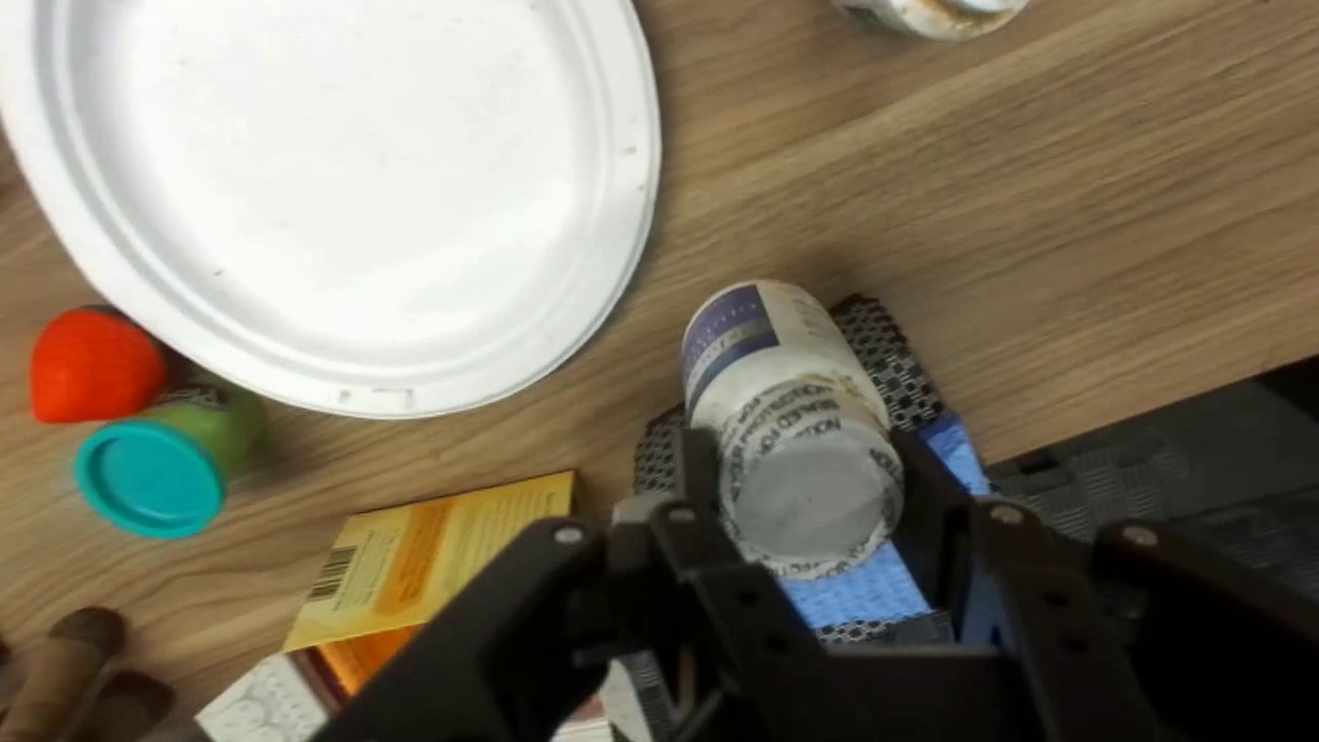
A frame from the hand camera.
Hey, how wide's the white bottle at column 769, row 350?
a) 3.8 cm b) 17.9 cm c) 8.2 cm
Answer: a
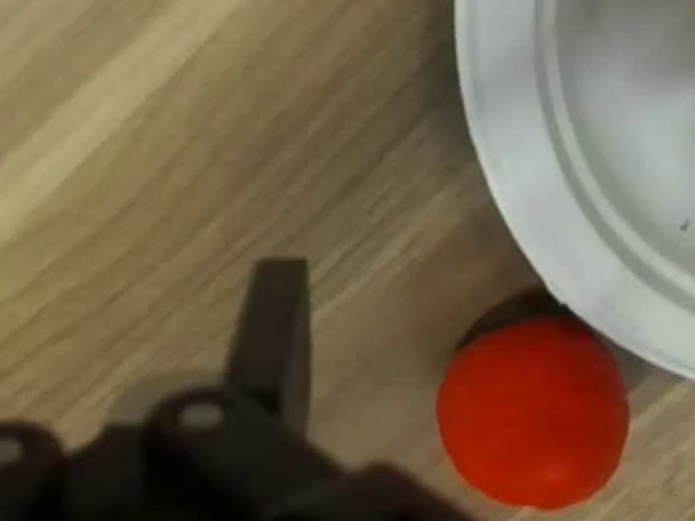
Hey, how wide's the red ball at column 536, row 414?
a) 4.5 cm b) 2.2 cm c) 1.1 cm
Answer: a
